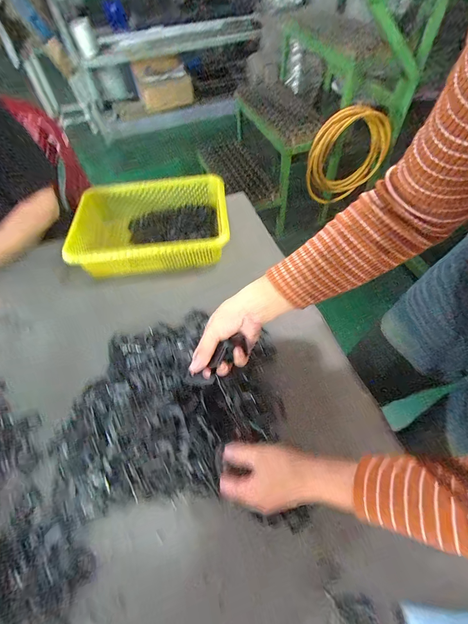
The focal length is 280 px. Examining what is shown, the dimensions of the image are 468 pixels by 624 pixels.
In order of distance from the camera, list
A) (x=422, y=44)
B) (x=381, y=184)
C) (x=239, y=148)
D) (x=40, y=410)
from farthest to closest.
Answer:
(x=239, y=148), (x=422, y=44), (x=40, y=410), (x=381, y=184)

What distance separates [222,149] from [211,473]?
2.093 m

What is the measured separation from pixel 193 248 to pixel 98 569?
533mm

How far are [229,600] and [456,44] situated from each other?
5.984 ft

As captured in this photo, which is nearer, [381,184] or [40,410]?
[381,184]

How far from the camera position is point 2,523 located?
16.41 inches

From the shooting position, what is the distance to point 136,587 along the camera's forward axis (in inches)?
14.34

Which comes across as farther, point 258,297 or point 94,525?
point 94,525

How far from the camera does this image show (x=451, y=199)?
25.8 cm

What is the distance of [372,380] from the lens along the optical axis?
0.702 m

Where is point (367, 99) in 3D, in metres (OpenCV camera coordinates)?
(0.597, -0.949, 1.265)

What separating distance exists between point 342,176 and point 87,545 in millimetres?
1673

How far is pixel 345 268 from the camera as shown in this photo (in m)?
0.327

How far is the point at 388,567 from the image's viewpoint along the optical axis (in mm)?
361

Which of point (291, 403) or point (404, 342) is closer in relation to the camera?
point (291, 403)

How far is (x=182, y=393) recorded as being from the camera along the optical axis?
1.483 feet

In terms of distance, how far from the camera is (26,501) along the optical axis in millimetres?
426

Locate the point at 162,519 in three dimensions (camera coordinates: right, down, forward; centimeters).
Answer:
(-10.2, 29.7, 40.5)

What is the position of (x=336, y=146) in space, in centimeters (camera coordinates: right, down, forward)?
(46.9, -75.6, 129.2)

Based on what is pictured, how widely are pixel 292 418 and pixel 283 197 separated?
1221 millimetres

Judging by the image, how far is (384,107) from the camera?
130.0 cm

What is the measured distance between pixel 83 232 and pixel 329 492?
744mm

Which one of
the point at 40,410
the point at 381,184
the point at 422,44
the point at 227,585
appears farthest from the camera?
the point at 422,44
